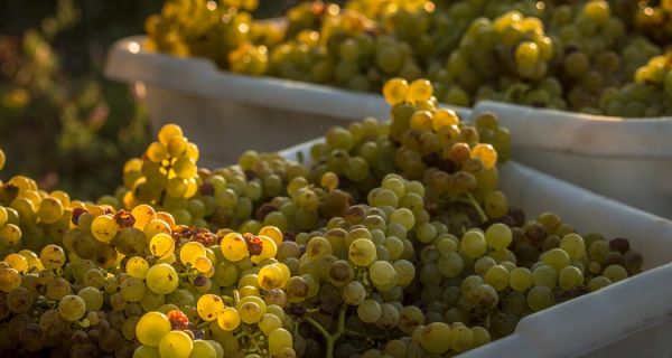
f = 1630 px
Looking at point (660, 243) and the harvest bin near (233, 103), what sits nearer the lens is point (660, 243).
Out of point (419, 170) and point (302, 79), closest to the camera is point (419, 170).
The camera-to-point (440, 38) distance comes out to 6.5 feet.
